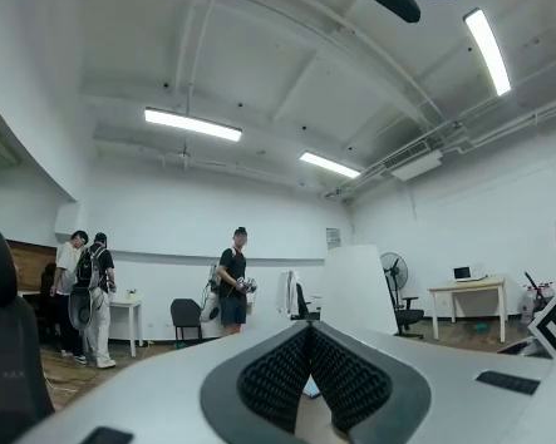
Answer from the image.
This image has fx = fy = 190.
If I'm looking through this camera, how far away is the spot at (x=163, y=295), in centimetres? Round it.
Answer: The distance between the lens and the spot at (x=163, y=295) is 304 centimetres.
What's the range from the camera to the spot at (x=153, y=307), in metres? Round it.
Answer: From where the picture was taken, the spot at (x=153, y=307) is about 2.90 metres away.
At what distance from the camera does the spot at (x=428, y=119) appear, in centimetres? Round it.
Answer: The range from the camera to the spot at (x=428, y=119) is 244 centimetres.
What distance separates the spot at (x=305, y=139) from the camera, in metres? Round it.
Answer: In camera coordinates, the spot at (x=305, y=139) has a depth of 3.16 metres.
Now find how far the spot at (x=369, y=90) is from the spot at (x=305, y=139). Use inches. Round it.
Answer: The distance of the spot at (x=305, y=139) from the spot at (x=369, y=90) is about 52 inches.
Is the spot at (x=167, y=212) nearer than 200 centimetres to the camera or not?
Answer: No
